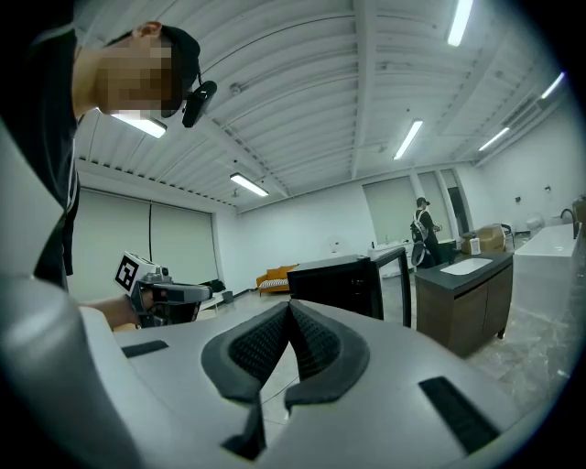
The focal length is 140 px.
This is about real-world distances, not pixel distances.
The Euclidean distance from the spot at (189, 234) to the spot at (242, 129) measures 110 inches.
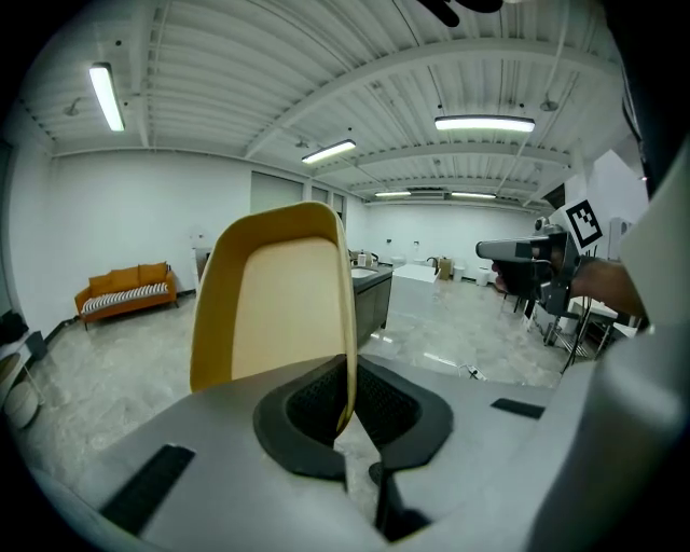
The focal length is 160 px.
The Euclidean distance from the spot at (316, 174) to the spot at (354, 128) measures 82 inches.
